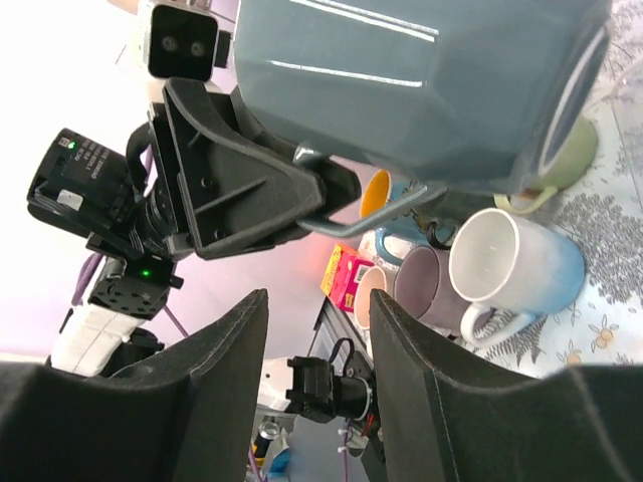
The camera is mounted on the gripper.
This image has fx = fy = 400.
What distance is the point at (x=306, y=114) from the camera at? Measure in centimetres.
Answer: 14.2cm
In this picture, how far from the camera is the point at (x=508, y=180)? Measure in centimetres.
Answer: 11.8cm
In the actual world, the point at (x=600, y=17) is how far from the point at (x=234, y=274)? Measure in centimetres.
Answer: 79.5cm
